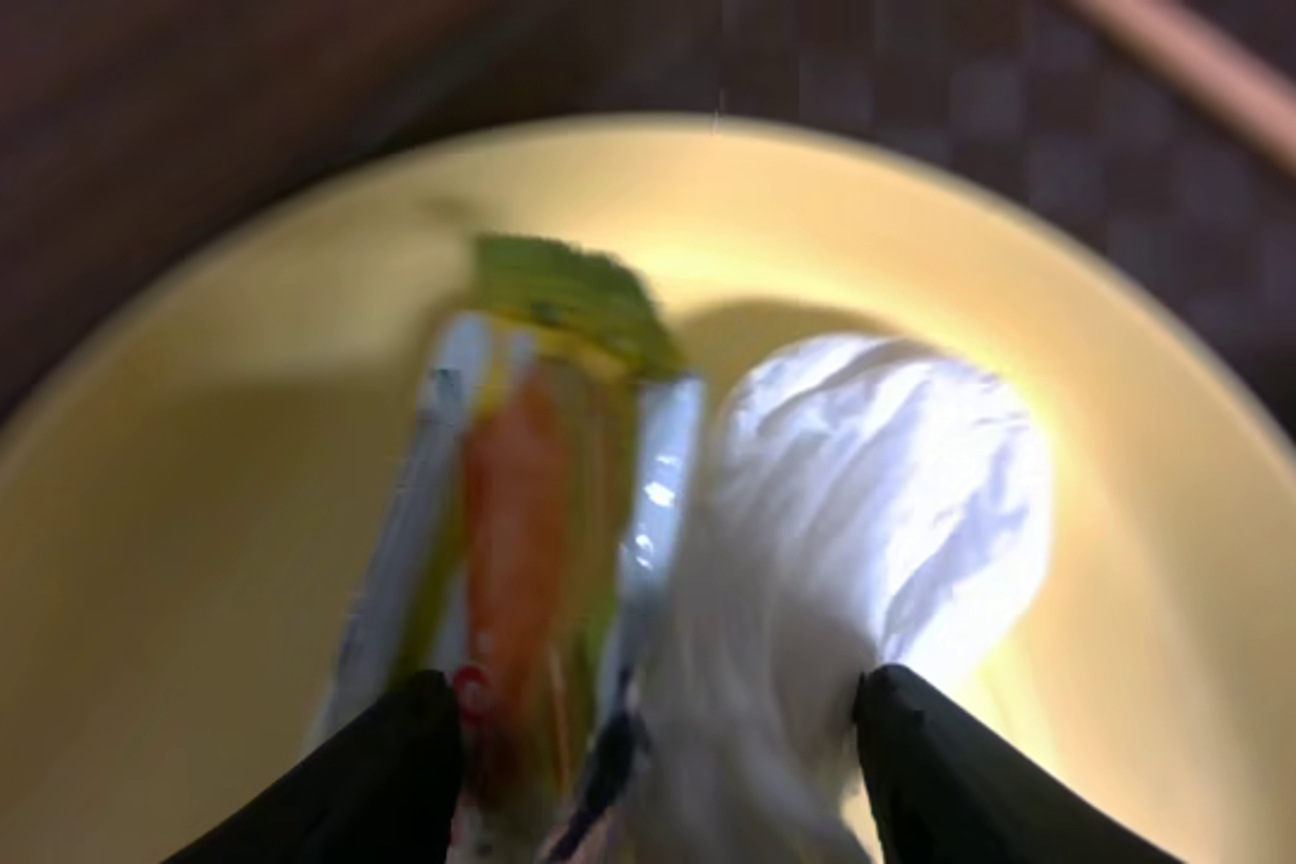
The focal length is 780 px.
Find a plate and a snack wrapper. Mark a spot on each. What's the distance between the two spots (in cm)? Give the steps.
Plate: pixel (121, 601), depth ~ 9.8 cm
Snack wrapper: pixel (514, 584), depth ~ 8.3 cm
Gap across the image ~ 5.3 cm
Depth gap = 9.8 - 8.3 = 1.5 cm
Distance = sqrt(gap across the image**2 + depth gap**2) = sqrt(5.3**2 + 1.5**2) = 5.5 cm
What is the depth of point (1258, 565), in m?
0.102
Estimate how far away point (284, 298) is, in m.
0.097
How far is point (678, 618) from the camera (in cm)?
8.8
